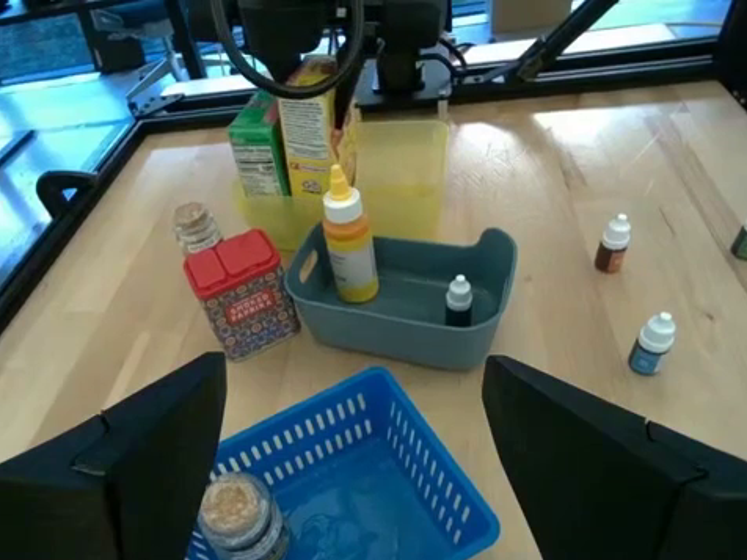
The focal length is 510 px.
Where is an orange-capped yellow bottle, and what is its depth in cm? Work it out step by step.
Position in the image: (346, 243)
Opposite edges: (324, 238), (369, 229)
Size in pixels = √((369 − 324)² + (238 − 229)²) = 46 px
Real size ≈ 3.4 cm
Distance from the camera = focal length × real size ÷ size in pixels = 510 × 3.4 ÷ 46 = 37.7 cm
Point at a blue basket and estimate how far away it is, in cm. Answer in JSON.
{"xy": [380, 469], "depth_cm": 31.5}
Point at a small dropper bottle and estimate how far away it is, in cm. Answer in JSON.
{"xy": [459, 298], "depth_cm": 35.7}
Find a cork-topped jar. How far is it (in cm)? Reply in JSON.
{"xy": [234, 518], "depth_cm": 25.5}
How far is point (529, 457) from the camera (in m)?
0.087
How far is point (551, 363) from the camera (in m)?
0.349
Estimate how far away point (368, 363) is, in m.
0.378
